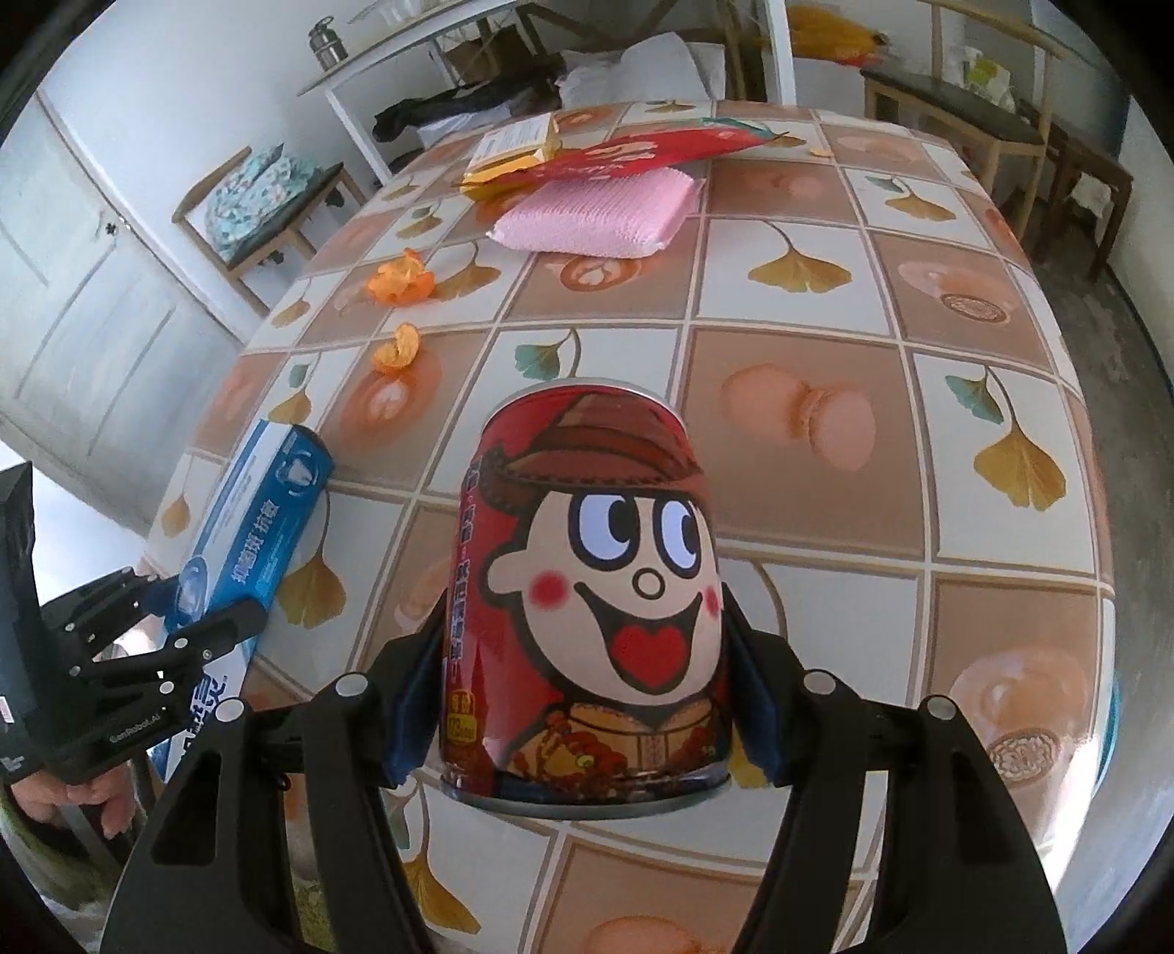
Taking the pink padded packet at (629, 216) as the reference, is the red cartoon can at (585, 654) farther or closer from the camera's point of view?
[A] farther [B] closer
B
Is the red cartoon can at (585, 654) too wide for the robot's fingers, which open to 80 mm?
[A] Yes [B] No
B
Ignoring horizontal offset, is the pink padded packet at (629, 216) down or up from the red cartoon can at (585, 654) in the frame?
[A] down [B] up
B
